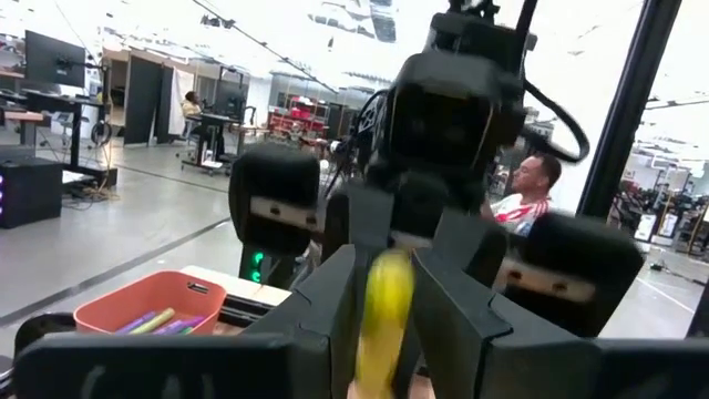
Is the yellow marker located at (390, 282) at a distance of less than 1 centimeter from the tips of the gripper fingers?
no

